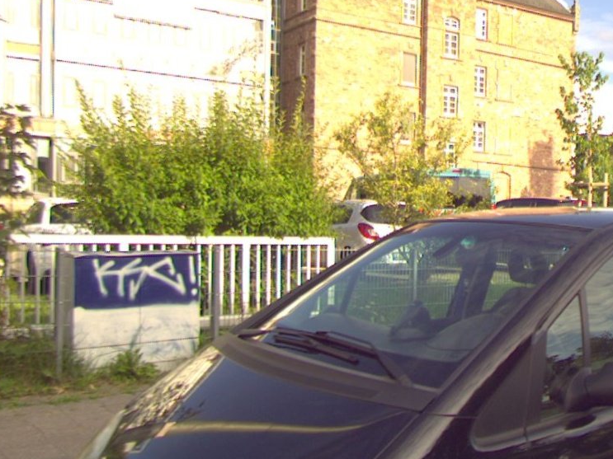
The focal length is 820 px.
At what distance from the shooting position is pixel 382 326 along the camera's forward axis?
388 cm

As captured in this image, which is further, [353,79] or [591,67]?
[353,79]

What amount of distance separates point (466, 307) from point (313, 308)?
2.11 feet

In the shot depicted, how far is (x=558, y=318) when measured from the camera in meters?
4.43

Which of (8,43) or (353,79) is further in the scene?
(353,79)

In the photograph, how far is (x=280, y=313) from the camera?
3450 mm

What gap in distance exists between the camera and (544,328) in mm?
4350

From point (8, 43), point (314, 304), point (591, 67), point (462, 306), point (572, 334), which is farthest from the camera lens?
point (8, 43)

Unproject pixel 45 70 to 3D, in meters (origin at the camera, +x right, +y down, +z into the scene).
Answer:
(-12.82, -7.76, 44.81)

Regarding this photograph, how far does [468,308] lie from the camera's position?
3190 mm

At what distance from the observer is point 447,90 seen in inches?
2177

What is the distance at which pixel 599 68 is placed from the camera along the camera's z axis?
14.3 meters

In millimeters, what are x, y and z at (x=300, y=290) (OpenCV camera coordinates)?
(-11, 242, 3443)

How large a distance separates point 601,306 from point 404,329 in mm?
1172

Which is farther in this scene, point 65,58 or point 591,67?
point 65,58

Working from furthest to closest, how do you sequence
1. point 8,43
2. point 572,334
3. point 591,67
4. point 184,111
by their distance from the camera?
1. point 8,43
2. point 591,67
3. point 184,111
4. point 572,334

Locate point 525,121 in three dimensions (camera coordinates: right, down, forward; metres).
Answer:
(16.28, -7.70, 58.91)

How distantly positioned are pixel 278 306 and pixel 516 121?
57.7 meters

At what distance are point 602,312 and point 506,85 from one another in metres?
56.4

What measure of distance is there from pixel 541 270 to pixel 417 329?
1201 mm

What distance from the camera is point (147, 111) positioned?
10.4 metres

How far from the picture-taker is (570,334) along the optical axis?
414 centimetres

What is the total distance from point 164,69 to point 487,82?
22.9 meters
